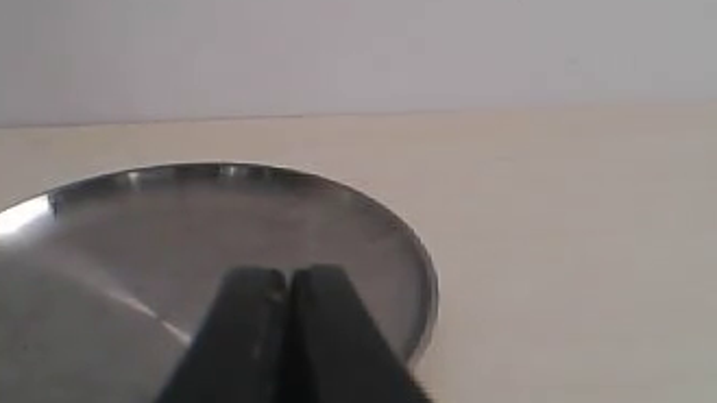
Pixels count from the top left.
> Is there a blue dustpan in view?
no
